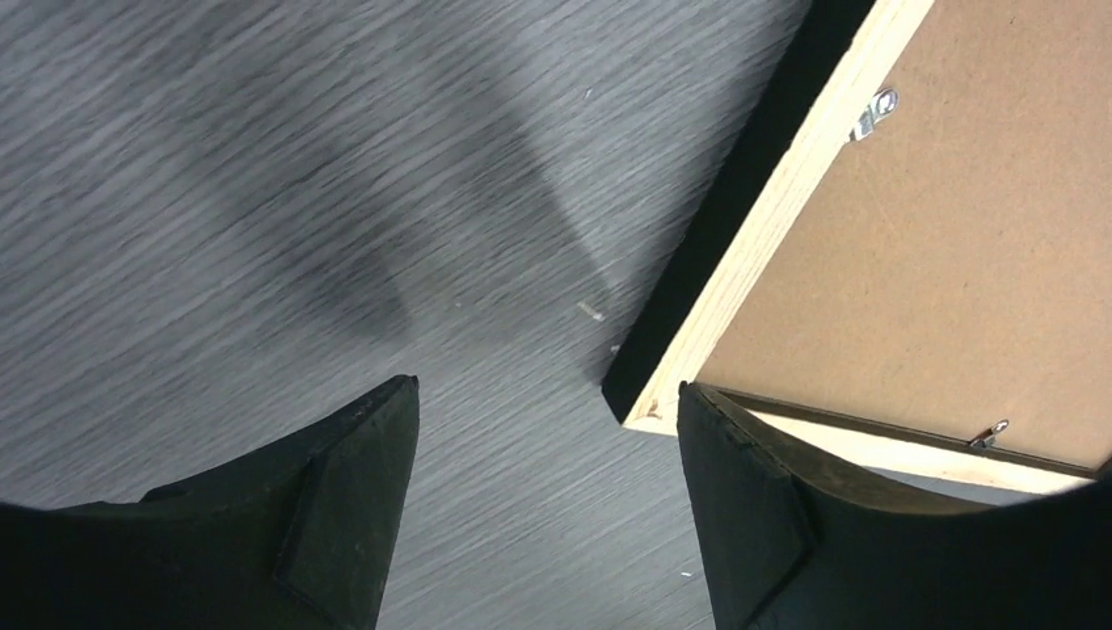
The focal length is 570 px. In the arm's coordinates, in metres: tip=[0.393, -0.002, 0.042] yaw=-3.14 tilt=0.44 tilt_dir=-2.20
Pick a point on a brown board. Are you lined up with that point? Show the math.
Brown board: at (925, 318)
Where the gripper would land: (524, 336)
Error right in the image ≈ 0.147 m
Error up in the image ≈ -0.012 m, ignoring height (the point only appears above the landing spot because of the viewpoint)
Image right, in the arm's axes = (cos(yaw), sin(yaw)) = (cos(-3.14), sin(-3.14)) = (-1.000, -0.002)
Image up, in the arm's axes = (-sin(yaw), cos(yaw)) = (0.002, -1.000)
Move = error right * image right + error up * image up = 0.147 * (-1.000, -0.002) + (-0.012) * (0.002, -1.000) = (-0.147, 0.012) m
Goal = tip + move = (0.393, -0.002) + (-0.147, 0.012) = (0.246, 0.010) m
Distance to move = sqrt((-0.147)^2 + 0.012^2) = 0.147 m
Lined up (within 0.02 m)? 0.147 >= 0.02, so no
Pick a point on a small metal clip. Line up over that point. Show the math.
Small metal clip: at (986, 436)
Where the gripper would land: (524, 336)
Error right in the image ≈ 0.217 m
Error up in the image ≈ -0.088 m
Image right, in the arm's axes = (cos(yaw), sin(yaw)) = (cos(-3.14), sin(-3.14)) = (-1.000, -0.002)
Image up, in the arm's axes = (-sin(yaw), cos(yaw)) = (0.002, -1.000)
Move = error right * image right + error up * image up = 0.217 * (-1.000, -0.002) + (-0.088) * (0.002, -1.000) = (-0.217, 0.088) m
Goal = tip + move = (0.393, -0.002) + (-0.217, 0.088) = (0.176, 0.086) m
Distance to move = sqrt((-0.217)^2 + 0.088^2) = 0.234 m
Lined up to begin with (within 0.02 m)? 0.234 >= 0.02, so no
